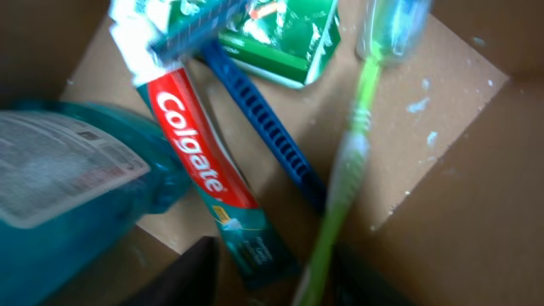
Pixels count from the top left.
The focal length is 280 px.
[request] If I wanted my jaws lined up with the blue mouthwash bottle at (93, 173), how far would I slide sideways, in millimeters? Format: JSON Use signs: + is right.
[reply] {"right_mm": -53}
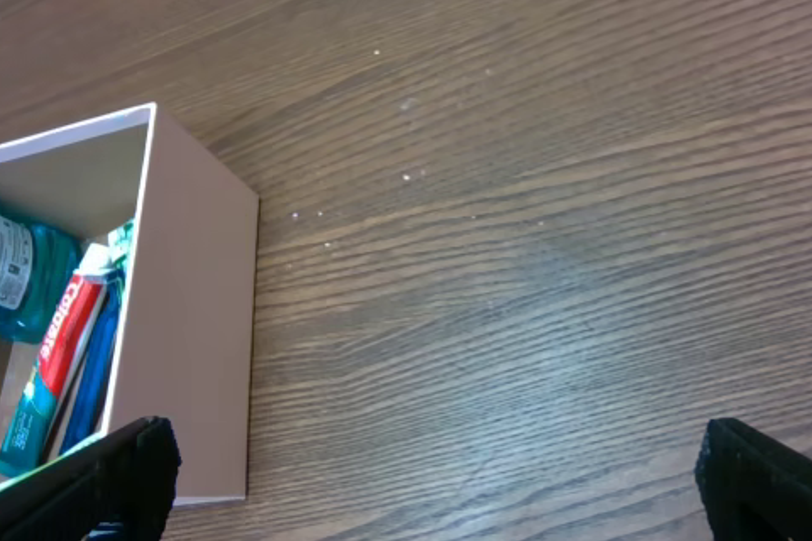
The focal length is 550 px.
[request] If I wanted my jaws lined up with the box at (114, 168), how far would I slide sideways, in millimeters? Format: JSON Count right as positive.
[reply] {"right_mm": -188}
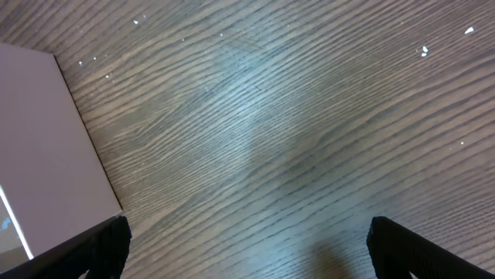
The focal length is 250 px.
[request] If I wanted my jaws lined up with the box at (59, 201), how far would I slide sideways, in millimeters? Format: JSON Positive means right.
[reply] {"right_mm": -159}
